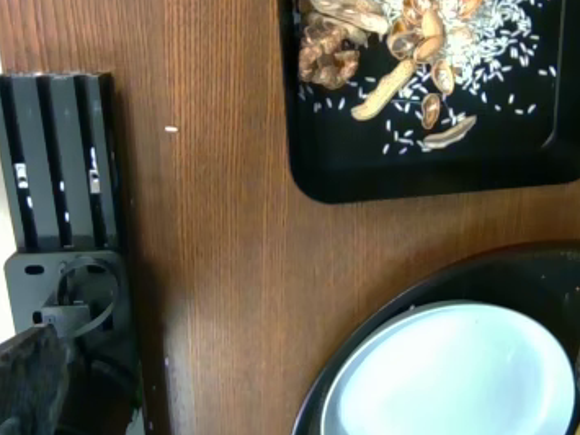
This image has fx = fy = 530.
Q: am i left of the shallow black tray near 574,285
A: yes
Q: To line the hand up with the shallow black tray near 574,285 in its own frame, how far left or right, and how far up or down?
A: 0.178 meters right / 0.172 meters down
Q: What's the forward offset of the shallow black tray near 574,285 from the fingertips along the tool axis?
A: 0.231 meters
